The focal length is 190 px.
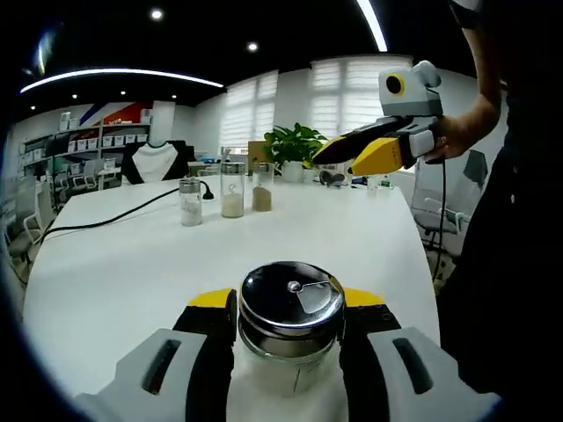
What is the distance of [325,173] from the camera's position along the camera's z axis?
1124mm

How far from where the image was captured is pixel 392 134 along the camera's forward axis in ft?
0.45

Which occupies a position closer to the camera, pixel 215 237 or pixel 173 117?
pixel 215 237

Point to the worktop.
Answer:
(132, 264)

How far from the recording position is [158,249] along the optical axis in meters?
0.23

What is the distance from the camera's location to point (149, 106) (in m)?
3.36

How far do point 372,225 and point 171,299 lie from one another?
17.48 inches

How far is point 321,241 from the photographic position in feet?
1.07

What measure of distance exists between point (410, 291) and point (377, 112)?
8.747 feet

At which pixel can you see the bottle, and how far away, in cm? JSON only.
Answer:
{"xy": [290, 325], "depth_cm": 6.9}

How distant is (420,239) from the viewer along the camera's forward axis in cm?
35.1

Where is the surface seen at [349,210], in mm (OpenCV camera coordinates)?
(197, 4, 568)

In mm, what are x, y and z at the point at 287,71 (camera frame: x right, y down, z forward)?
(-12, -2561, 2750)

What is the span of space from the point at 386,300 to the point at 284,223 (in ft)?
0.89

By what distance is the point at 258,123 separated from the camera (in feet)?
11.05

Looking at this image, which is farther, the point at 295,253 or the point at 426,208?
the point at 426,208

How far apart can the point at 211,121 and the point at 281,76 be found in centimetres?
235.7

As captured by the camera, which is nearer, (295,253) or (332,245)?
(295,253)

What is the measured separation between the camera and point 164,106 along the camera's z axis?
12.198ft
